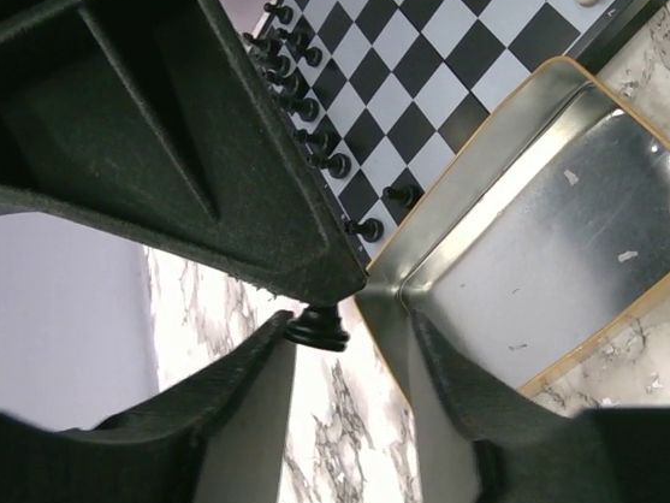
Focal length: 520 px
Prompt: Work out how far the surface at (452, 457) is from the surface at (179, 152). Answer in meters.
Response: 0.084 metres

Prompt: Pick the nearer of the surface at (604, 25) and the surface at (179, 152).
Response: the surface at (179, 152)

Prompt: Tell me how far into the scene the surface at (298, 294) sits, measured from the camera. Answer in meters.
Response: 0.120 metres

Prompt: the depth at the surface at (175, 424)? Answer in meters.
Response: 0.075 metres

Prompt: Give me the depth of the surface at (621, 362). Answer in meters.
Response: 0.258 metres

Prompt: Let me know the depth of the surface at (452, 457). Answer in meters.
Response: 0.067 metres

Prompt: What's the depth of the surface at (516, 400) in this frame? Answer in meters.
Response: 0.082 metres

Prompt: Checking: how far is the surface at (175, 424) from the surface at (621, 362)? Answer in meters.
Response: 0.254 metres

